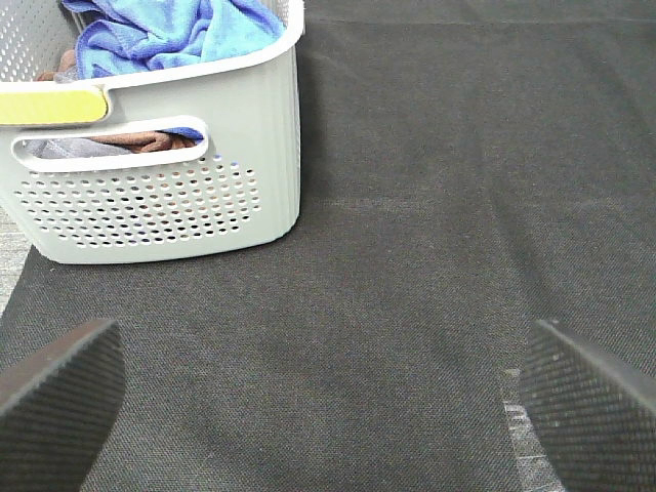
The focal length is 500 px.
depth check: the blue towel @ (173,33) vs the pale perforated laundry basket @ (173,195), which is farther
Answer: the blue towel
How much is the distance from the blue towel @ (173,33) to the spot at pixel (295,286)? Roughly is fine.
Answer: 289 mm
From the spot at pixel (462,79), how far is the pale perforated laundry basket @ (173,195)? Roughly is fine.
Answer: 395 mm
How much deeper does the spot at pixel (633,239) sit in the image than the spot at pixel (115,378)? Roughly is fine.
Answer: 332 mm
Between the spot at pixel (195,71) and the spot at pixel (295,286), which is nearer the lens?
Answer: the spot at pixel (195,71)
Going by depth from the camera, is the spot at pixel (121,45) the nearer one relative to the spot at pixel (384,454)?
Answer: no
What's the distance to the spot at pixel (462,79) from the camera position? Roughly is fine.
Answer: 610 mm
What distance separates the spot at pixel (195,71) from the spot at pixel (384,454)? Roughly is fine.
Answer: 270 mm
